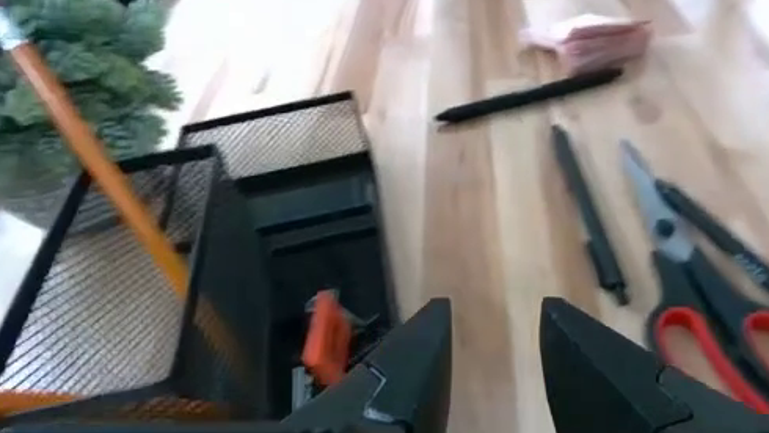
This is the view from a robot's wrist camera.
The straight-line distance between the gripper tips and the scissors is 16 centimeters.
